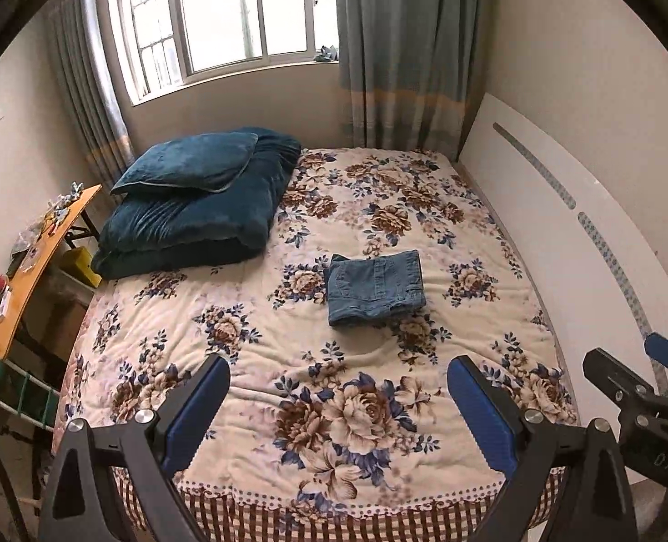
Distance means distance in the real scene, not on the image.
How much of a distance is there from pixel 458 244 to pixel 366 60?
1157mm

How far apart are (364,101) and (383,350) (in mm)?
1457

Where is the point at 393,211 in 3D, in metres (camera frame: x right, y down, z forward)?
(0.247, -0.249, 1.114)

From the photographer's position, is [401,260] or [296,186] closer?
[401,260]

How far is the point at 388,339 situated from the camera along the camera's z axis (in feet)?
2.389

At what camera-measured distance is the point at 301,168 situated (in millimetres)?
1356

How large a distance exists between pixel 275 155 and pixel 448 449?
1301 millimetres

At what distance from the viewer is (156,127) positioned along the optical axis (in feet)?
4.706

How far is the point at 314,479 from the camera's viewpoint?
0.495 meters

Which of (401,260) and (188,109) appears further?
(188,109)

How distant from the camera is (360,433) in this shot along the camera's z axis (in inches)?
22.46

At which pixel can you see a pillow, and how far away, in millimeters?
(189,163), 929 millimeters

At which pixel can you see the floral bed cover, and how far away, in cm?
(262,295), 83.9 cm

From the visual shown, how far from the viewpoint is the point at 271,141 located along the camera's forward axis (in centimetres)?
123.5

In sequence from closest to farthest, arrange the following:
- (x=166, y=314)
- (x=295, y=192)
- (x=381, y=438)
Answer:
(x=381, y=438), (x=166, y=314), (x=295, y=192)

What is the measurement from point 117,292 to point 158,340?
1.213 ft

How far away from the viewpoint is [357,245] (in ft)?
3.231

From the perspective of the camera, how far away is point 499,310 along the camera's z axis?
77.4 centimetres

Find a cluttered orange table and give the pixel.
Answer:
(29, 264)

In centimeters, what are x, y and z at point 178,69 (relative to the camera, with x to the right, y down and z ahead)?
(-104.3, -137.3, 127.5)

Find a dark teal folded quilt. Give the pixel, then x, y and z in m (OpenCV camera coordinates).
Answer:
[189,226], at (-0.481, -0.150, 0.827)

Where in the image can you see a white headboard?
(561,204)
